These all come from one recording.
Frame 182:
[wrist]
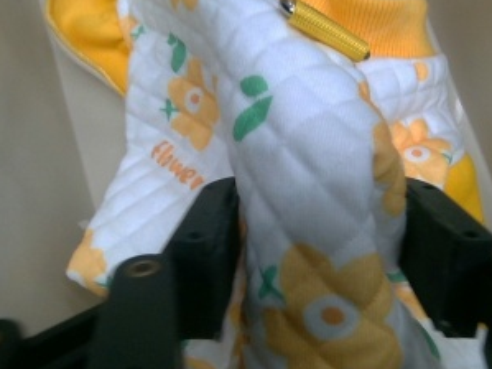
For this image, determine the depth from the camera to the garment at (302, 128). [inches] Roughly 2.6 inches.
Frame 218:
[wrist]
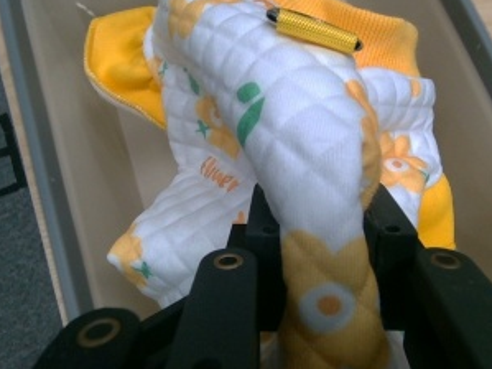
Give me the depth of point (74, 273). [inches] Maybe 5.3 inches.
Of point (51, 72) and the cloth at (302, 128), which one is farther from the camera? Looks like point (51, 72).
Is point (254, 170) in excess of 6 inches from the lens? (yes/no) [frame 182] No.
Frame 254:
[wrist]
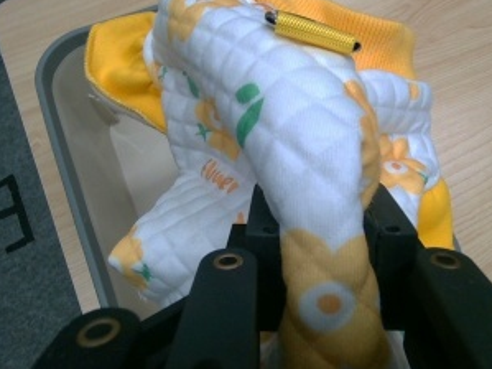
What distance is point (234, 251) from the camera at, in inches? It's roughly 3.0 inches from the lens.
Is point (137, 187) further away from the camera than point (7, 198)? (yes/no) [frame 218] No.
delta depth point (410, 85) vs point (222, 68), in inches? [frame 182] It's 1.8 inches farther away.
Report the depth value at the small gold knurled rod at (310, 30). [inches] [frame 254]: That's 3.2 inches.
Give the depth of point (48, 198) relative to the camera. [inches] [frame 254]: About 12.4 inches from the camera.
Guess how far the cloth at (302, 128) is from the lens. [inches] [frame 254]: Somewhere near 2.9 inches.
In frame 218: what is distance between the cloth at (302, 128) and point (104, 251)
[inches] 4.6 inches or so.
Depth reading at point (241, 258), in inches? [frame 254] 2.9 inches, roughly.
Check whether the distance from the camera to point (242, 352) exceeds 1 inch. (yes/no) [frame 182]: Yes.
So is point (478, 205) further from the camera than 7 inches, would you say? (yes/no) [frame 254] Yes.
